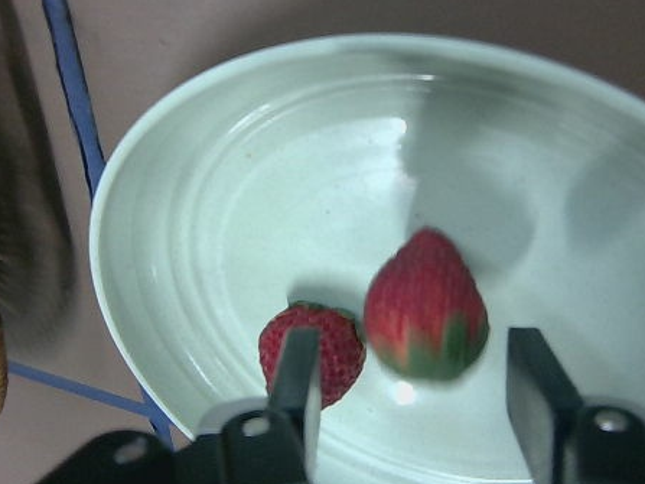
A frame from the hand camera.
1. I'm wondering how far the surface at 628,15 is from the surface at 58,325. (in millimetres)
That's roughly 240mm.
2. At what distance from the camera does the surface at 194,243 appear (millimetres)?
Roughly 201mm.
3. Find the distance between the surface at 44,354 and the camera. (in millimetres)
Depth: 303mm.
